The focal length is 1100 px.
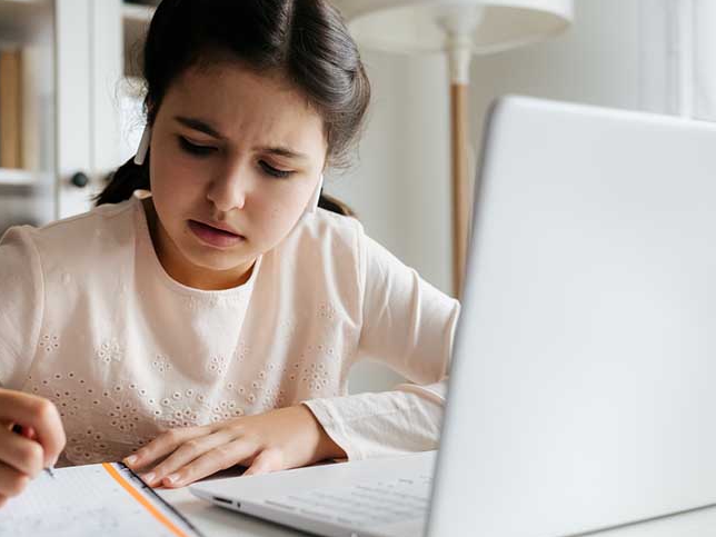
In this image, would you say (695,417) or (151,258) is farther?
(151,258)

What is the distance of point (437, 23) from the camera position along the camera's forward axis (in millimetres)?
2360

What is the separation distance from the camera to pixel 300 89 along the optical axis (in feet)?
3.56

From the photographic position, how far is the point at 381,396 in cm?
102

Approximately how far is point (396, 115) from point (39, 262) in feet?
5.98

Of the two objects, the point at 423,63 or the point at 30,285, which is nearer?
the point at 30,285

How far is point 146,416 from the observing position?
1.13 m

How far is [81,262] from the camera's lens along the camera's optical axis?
1.11 meters

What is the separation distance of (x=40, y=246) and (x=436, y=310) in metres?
0.46

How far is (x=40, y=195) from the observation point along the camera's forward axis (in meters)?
2.34

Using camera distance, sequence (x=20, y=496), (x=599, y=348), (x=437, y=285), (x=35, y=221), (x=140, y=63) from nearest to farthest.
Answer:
(x=599, y=348)
(x=20, y=496)
(x=140, y=63)
(x=35, y=221)
(x=437, y=285)

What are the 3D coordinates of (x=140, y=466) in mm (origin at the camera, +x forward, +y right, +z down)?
(828, -162, 148)

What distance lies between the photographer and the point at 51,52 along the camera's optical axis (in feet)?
7.68

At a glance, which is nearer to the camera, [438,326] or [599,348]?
[599,348]

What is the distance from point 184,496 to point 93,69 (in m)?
1.76

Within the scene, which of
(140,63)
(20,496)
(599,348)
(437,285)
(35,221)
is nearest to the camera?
(599,348)

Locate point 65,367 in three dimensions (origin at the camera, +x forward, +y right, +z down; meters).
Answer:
(1.11, -0.29, 0.10)

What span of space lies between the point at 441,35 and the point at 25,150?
947 millimetres

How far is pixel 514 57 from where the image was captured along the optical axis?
107 inches

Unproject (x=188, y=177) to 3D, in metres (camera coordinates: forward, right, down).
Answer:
(1.05, -0.16, -0.09)

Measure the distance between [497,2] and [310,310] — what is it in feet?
3.54

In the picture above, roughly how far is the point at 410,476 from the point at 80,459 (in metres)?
0.45

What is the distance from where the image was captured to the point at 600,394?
0.58 m
